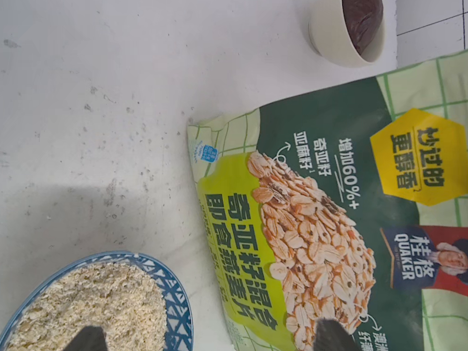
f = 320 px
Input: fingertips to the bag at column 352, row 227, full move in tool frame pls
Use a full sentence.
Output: You'd move 3.6 in to the right, 1.2 in down and 3.4 in forward.
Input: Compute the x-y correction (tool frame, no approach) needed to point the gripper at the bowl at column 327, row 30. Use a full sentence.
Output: Along its own axes, the gripper should go toward the bowl at column 327, row 30 by 5.9 in to the right and 1.8 in up.
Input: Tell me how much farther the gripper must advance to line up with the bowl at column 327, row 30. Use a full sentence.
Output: The fingertips would draw level with the bowl at column 327, row 30 after a forward move of 12.8 in.
